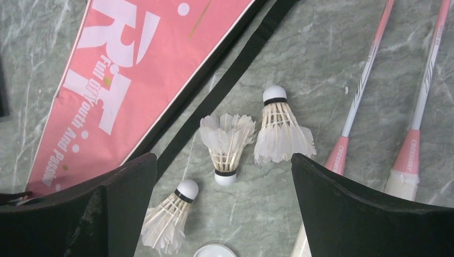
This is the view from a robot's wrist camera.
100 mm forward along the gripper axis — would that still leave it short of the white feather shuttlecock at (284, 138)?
No.
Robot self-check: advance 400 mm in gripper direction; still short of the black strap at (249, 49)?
No.
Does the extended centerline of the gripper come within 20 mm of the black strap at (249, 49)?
No.
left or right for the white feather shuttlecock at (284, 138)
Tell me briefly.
It's right for the white feather shuttlecock at (284, 138).
